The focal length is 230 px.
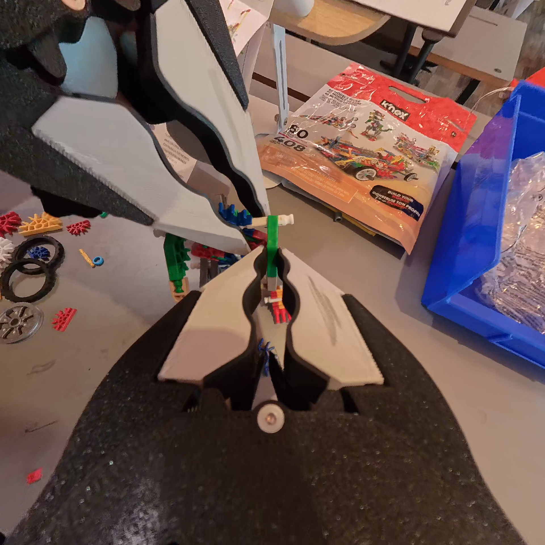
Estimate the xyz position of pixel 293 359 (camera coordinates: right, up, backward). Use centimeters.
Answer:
(0.7, -2.7, -7.1)

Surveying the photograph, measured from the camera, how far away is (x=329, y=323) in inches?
3.19

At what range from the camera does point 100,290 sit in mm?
238

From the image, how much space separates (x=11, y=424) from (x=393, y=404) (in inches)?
11.50

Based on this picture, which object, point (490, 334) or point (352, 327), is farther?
point (490, 334)

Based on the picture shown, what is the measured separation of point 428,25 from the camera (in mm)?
155

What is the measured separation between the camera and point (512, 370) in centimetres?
23.8

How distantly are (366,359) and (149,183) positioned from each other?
9.8 cm

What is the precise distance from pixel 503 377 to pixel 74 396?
0.410 m

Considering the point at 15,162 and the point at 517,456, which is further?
the point at 517,456

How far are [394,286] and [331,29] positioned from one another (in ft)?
0.793

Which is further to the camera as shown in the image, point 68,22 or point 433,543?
point 68,22

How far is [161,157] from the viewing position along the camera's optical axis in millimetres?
88

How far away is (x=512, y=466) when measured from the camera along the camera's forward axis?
20.4 centimetres

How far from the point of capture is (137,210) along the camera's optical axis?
3.45 inches

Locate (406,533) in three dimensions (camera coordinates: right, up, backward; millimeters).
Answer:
(22, -43, -37)

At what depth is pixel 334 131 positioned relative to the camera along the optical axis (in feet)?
1.176

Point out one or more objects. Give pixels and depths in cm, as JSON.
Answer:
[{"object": "light wooden round tabletop", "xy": [330, 20], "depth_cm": 17.2}, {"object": "flat green plastic connector", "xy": [272, 236], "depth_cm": 13.4}]
